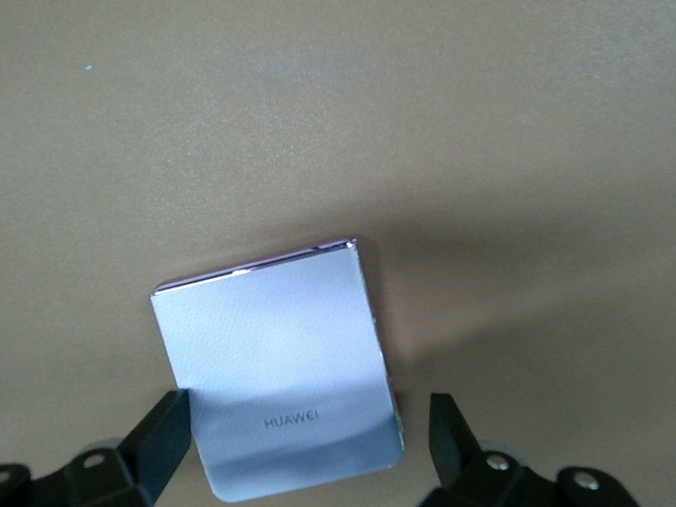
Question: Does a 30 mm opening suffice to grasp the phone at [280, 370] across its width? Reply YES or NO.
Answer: NO

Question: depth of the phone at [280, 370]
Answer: Around 147 mm.

